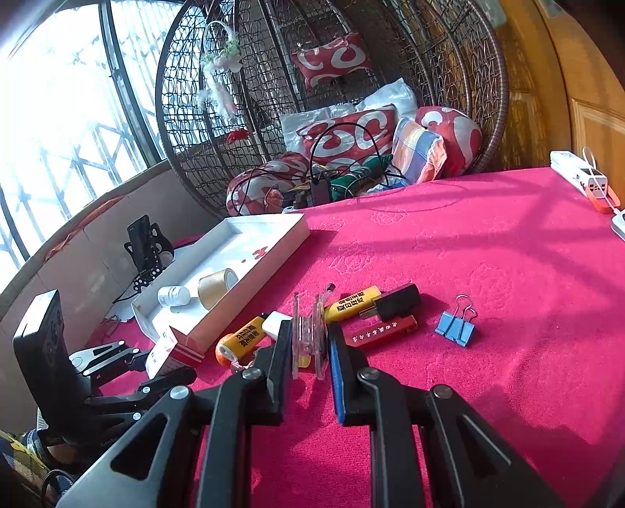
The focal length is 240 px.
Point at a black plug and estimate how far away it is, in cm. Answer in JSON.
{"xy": [395, 303], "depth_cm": 20.5}
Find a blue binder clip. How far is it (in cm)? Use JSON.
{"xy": [454, 326], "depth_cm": 17.0}
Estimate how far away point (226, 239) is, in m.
0.55
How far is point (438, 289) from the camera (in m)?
0.22
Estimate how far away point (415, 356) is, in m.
0.18
